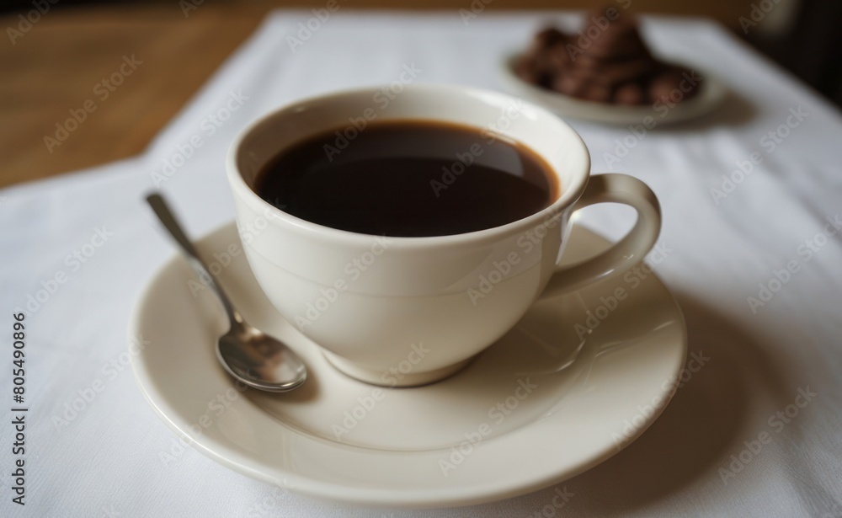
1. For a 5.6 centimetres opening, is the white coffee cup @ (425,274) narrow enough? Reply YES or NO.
NO.
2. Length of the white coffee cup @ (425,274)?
About 11.1 centimetres.
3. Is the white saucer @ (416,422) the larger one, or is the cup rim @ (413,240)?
The white saucer is physically larger.
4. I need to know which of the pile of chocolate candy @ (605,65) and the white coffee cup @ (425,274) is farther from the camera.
Looks like the pile of chocolate candy.
